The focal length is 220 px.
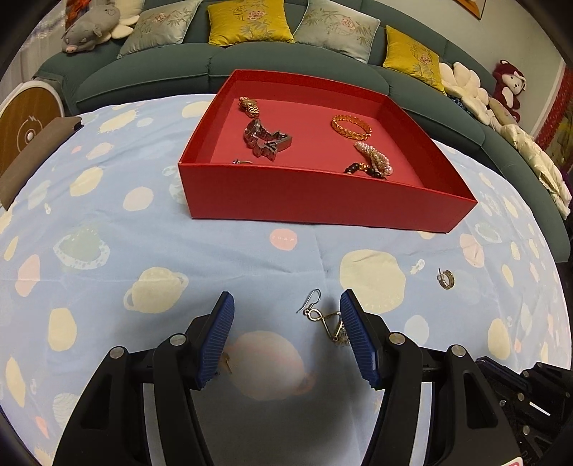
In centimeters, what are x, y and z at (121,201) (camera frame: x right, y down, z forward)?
(-14.2, -3.3, 14.8)

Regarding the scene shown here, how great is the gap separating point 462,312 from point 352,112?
0.317 m

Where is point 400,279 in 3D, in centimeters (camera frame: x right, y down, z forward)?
(8.5, 2.9, 15.0)

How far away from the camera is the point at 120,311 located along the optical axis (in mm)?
104

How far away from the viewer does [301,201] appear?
0.141 m

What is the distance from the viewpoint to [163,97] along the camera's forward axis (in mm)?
645

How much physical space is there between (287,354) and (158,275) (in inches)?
3.63

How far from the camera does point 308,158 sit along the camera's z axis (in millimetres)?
211

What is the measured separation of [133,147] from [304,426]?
29.2 centimetres

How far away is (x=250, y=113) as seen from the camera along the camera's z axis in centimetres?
24.1

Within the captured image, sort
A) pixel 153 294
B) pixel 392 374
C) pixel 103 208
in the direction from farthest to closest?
pixel 103 208 → pixel 153 294 → pixel 392 374

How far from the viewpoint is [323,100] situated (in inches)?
11.30

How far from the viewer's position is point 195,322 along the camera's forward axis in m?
0.088

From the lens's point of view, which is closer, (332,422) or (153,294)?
(332,422)

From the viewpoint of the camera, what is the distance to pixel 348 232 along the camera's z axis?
165 millimetres

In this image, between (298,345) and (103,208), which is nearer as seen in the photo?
(298,345)

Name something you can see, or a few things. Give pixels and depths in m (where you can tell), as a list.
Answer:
- dangling filigree earring [322, 317]: 0.127 m
- brown pouch [32, 158]
- green sofa [287, 61]: 0.614 m
- red tray [315, 195]: 0.138 m
- gold bangle [351, 126]
- small hoop earring [226, 358]

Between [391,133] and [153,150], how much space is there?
1.034 feet
